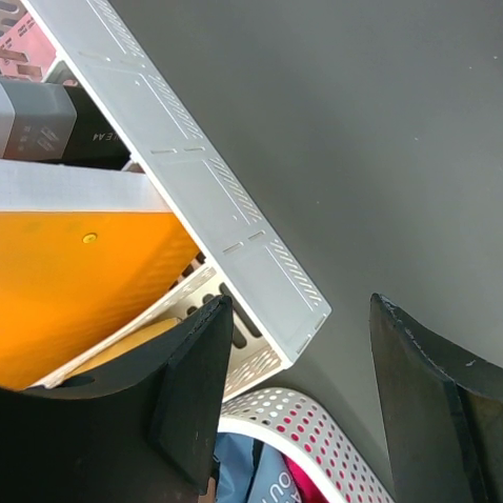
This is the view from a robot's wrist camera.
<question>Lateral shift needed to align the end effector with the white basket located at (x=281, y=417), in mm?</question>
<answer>Left by 13 millimeters</answer>
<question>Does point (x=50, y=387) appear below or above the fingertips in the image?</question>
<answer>Below</answer>
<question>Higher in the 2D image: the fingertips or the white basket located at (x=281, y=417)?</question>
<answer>The fingertips</answer>
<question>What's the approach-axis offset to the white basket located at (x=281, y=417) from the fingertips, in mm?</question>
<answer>Approximately 24 millimeters</answer>
